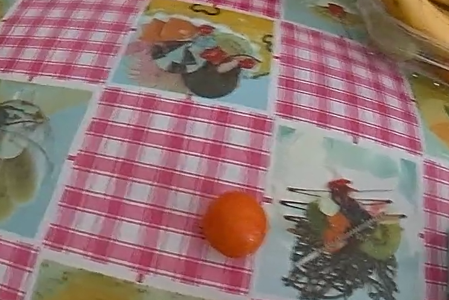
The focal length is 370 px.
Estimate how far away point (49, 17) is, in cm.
28.8
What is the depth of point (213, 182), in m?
0.226
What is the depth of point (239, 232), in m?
0.186
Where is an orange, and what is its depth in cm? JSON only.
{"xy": [234, 220], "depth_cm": 18.7}
